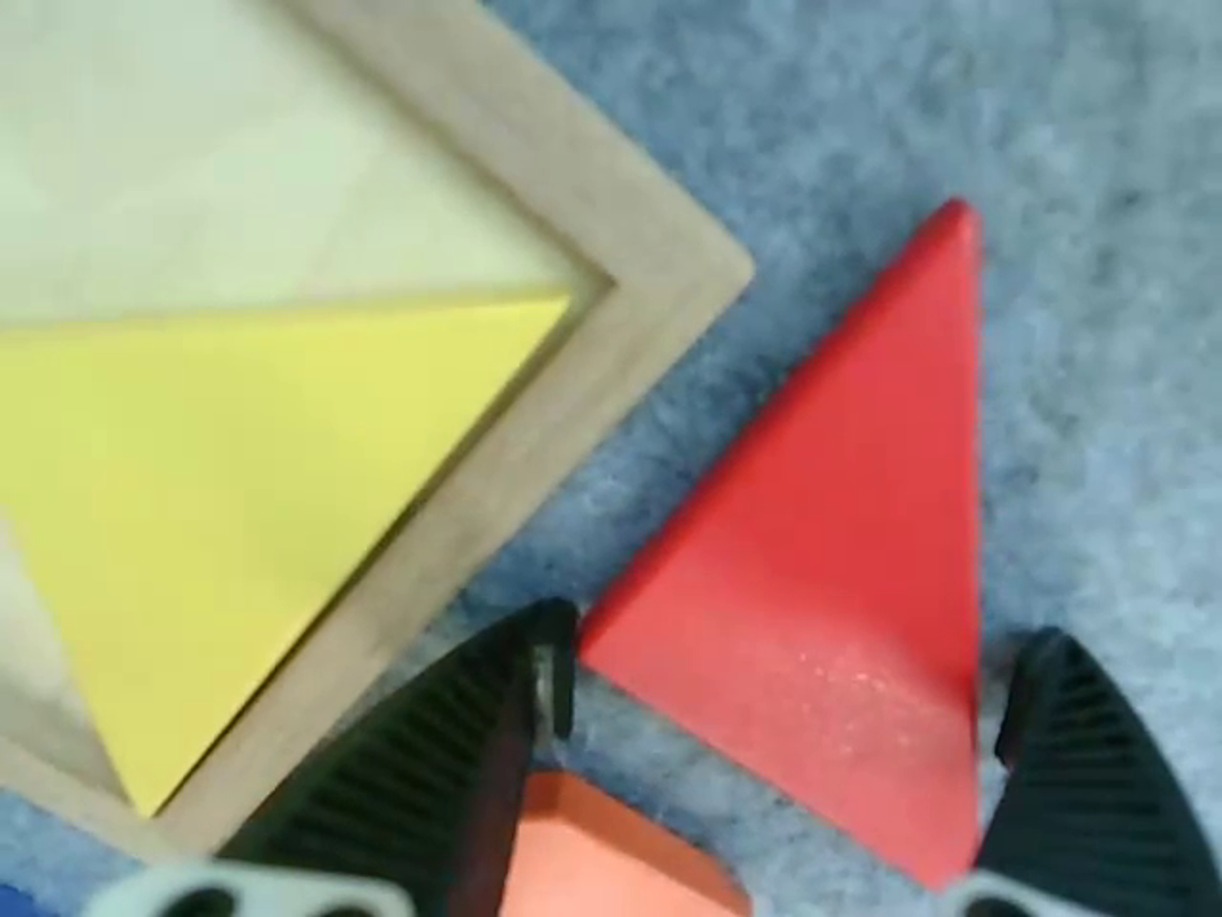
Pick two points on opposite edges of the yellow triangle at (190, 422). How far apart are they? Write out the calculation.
Actual size ≈ 3.9 cm
Opposite edges: (71, 325), (357, 560)
Size in the image = √((357 − 71)² + (560 − 325)²) = 370 px
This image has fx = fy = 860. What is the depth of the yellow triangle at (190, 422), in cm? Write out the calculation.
Depth = focal length × actual size ÷ size in the image = 860 × 3.9 ÷ 370 = 9.1 cm
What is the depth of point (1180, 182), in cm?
8.7
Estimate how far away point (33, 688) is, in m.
0.119
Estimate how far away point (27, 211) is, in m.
0.091
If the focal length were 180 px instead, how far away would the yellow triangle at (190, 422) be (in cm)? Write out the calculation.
Depth = focal length × actual size ÷ size in the image = 180 × 3.9 ÷ 370 = 1.9 cm
